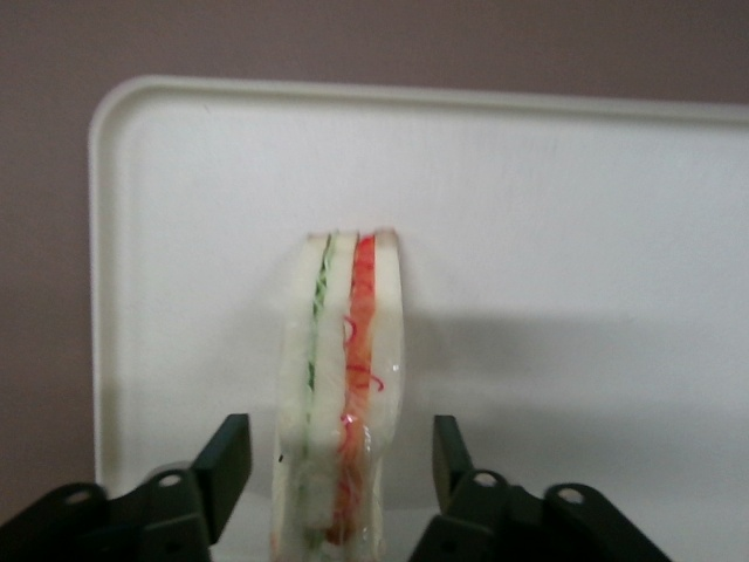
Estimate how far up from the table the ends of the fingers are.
I'd estimate 3.1 inches.
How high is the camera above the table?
It's 9.3 inches up.
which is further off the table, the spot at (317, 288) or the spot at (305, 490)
The spot at (305, 490) is higher.
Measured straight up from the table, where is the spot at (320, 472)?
Its height is 3.6 inches.
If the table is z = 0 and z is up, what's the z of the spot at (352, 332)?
Its height is 2.5 inches.
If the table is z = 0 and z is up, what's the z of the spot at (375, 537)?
It's 3.6 inches up.
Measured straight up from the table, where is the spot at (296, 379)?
It's 2.9 inches up.
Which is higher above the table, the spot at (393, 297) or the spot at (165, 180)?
The spot at (393, 297) is higher.
